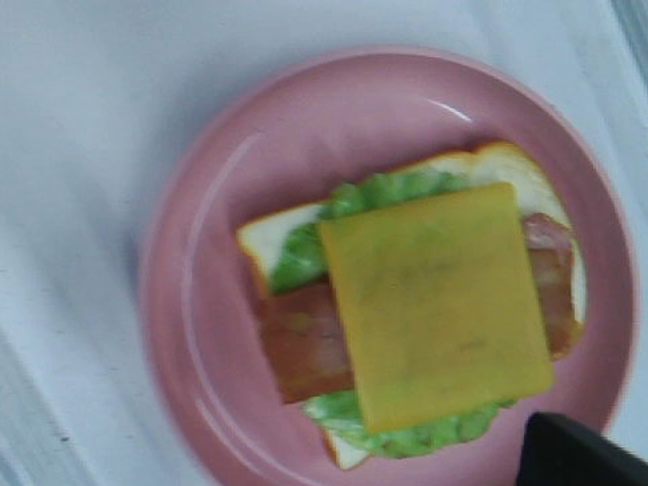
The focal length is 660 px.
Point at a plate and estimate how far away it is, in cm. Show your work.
Pixel: (351, 113)
Endpoints: (219, 481), (556, 115)
Span in the image = sqrt((556 - 219)^2 + (481 - 115)^2) = 498 px
Real span: about 20.0 cm
Depth = focal length * real span / span in the image = 660 * 20.0 / 498 = 26.5 cm
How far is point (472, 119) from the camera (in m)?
0.283
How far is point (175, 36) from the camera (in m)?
0.272
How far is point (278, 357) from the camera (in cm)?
25.3
